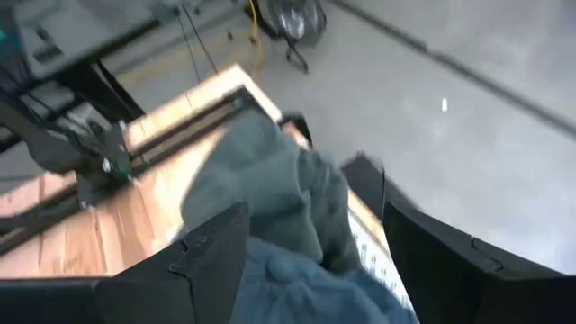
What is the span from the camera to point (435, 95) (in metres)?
1.686

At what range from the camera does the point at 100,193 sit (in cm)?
63.2

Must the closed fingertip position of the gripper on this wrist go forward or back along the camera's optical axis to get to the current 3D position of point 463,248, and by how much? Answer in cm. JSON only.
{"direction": "back", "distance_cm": 4.2}

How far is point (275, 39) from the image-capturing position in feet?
7.800

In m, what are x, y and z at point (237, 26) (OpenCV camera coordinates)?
(-0.514, -1.239, 2.646)

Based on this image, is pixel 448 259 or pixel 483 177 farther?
pixel 483 177

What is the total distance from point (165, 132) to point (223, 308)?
702 millimetres

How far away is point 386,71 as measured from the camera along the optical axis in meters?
1.882

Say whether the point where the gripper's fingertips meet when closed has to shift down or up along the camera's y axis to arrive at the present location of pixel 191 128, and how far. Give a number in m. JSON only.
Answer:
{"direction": "up", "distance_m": 0.100}

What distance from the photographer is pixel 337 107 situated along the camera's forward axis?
1790 millimetres

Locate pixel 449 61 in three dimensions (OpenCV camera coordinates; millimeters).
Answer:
(982, -632, 1818)

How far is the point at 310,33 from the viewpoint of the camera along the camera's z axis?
2.047 m

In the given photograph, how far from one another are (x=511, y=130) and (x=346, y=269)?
1.630 metres

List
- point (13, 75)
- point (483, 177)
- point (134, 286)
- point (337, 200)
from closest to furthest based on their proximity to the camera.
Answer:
1. point (134, 286)
2. point (337, 200)
3. point (13, 75)
4. point (483, 177)

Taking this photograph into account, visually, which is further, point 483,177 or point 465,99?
point 465,99

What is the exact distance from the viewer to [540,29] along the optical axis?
181.9cm

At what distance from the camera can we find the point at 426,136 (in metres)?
1.538

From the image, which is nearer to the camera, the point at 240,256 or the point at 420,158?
the point at 240,256

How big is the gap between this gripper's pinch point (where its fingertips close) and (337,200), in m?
0.142

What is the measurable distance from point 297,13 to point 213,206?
2.061 meters

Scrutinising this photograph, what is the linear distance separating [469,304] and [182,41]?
122.43 inches

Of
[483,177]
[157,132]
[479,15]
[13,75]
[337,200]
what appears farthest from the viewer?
[479,15]

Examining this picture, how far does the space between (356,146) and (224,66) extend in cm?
135.0

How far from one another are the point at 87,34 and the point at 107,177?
0.468 meters

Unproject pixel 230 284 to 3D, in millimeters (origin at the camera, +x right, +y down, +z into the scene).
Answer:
(-18, 35, 83)

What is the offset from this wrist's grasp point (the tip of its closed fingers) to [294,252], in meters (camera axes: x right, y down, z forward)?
(-0.010, 0.049, 0.109)

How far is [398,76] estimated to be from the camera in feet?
6.032
